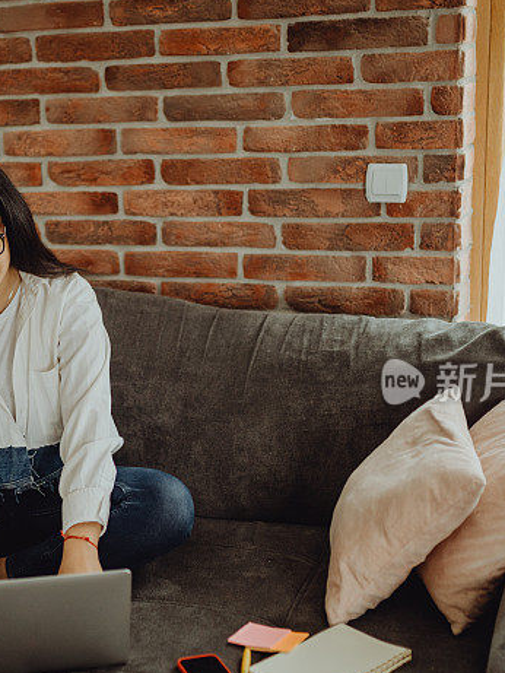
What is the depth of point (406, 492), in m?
1.507
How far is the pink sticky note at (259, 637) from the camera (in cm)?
148.3
